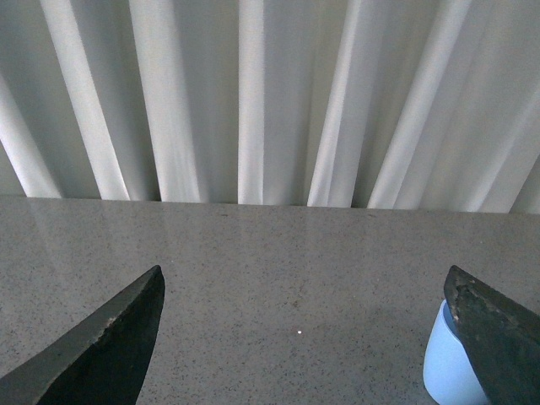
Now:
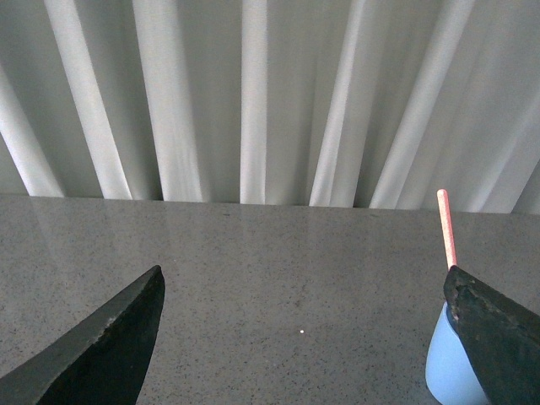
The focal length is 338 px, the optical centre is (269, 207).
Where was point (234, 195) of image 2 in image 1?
[232, 195]
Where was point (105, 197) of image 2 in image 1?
[103, 198]
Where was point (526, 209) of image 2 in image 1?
[524, 209]
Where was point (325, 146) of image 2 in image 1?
[322, 146]
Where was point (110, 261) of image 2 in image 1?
[107, 263]
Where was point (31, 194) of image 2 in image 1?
[28, 195]
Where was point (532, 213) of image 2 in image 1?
[530, 212]
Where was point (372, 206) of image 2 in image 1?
[370, 206]
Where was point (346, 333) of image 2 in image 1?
[344, 334]
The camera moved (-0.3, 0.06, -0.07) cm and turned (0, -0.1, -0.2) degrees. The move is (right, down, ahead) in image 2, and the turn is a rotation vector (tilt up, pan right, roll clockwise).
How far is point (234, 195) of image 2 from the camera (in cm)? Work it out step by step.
Same point in image 1: (232, 195)
Lens distortion: small
Corrected for the turn = (232, 195) rotated by (0, 0.1, 0.2) degrees = (233, 195)
Parallax in x = 233 - 234 = -1 px, too small to triangulate
Estimated depth ≈ 69.3 cm
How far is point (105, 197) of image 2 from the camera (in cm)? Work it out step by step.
Same point in image 1: (103, 198)
Lens distortion: small
Corrected for the turn = (103, 198) rotated by (0, 0.1, 0.2) degrees = (104, 197)
Parallax in x = 104 - 105 = -1 px, too small to triangulate
Estimated depth ≈ 68.4 cm
